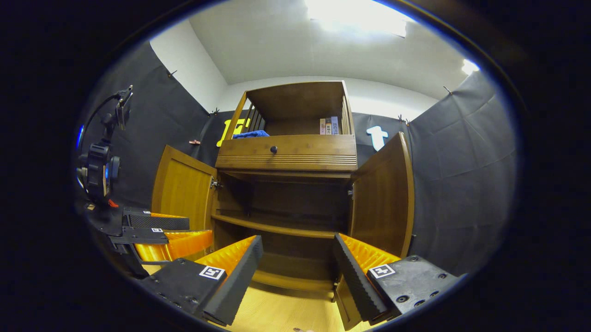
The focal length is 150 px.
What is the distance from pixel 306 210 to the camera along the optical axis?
2.319ft

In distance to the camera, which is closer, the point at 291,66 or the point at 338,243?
the point at 338,243

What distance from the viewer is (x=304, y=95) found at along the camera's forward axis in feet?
2.578

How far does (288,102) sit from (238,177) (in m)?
0.610

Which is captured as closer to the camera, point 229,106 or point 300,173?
point 300,173

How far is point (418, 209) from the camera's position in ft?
2.257

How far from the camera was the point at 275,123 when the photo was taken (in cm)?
101.8

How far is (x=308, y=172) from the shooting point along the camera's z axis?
1.646 feet

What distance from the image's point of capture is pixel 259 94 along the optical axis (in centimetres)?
81.4

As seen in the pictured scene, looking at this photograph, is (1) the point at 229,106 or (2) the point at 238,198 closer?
(2) the point at 238,198

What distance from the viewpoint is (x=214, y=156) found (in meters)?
1.121

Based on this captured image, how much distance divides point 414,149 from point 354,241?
43.58 inches

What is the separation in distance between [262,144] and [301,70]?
2004mm

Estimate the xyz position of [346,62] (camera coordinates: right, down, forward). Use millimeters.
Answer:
(713, -1732, 1487)

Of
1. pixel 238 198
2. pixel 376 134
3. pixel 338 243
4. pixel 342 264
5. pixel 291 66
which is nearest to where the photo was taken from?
pixel 342 264

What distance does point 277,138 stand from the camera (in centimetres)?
55.8

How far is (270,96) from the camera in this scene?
830 millimetres

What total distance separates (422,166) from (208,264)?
1186mm

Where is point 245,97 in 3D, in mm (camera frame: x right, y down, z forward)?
(-321, -515, 791)

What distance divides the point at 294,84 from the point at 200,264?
0.907 meters

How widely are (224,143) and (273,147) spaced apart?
280 millimetres

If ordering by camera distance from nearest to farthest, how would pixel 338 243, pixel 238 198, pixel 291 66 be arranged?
pixel 338 243 < pixel 238 198 < pixel 291 66

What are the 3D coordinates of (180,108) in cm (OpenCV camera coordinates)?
(-102.7, -61.6, 90.6)
